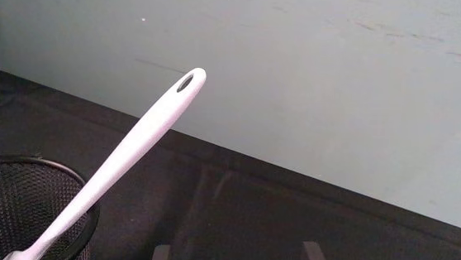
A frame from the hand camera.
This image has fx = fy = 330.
real length of the handle? 10.9cm
